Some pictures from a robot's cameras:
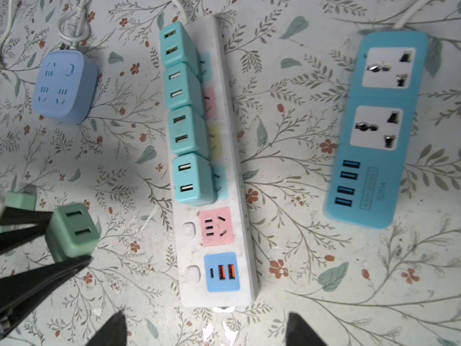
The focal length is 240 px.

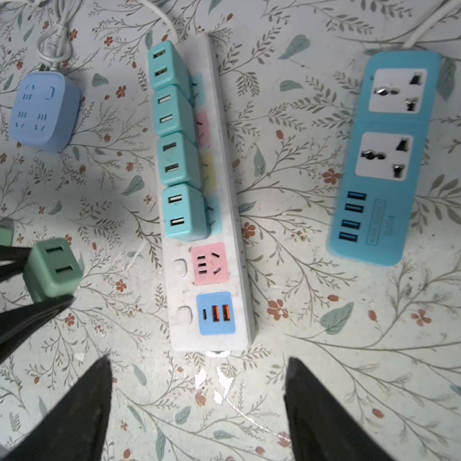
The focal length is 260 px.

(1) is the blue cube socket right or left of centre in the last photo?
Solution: left
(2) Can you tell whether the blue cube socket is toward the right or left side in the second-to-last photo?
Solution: left
